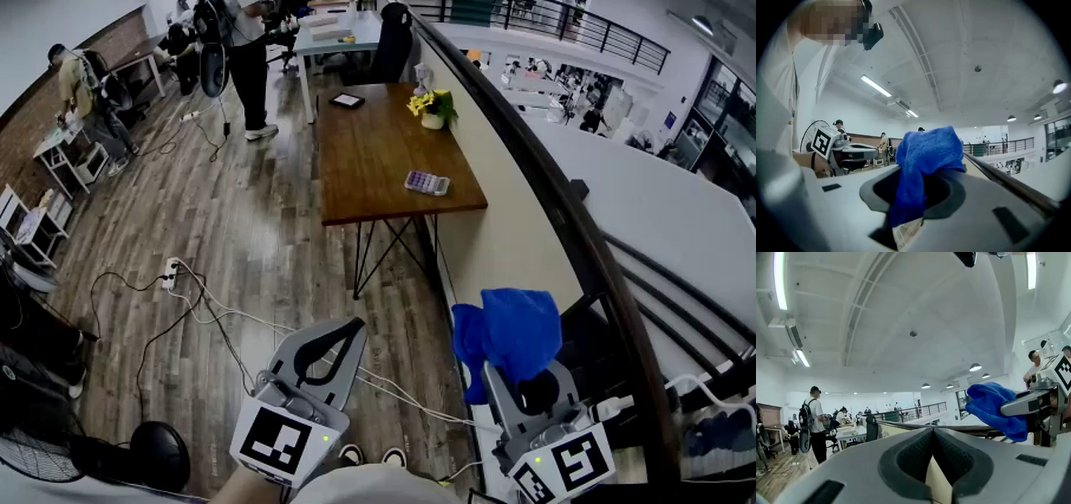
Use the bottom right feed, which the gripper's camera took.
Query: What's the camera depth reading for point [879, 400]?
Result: approximately 18.4 ft
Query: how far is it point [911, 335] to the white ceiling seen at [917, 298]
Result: approximately 3.3 ft
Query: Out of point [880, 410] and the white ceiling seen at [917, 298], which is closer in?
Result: the white ceiling seen at [917, 298]
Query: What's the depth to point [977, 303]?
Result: approximately 6.2 ft
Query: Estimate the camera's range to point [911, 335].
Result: approximately 7.6 ft
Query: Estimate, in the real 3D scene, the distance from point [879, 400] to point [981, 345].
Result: approximately 20.0 ft
